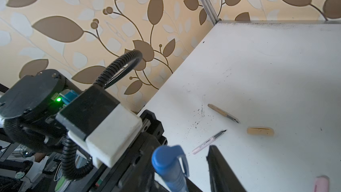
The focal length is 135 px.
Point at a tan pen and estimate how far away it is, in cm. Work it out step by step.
Position in the image: (222, 113)
Edges: (207, 104), (239, 122)
Size in pixels = sqrt((239 - 207)^2 + (122 - 104)^2) = 37 px
Physical size: about 11.6 cm
Depth = focal length * physical size / size in pixels = 135 * 11.6 / 37 = 42.3 cm
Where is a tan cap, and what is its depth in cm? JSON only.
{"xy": [260, 131], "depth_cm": 33.6}
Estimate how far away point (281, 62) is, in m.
0.418
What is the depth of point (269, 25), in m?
0.543
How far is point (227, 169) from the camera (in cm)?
6.8
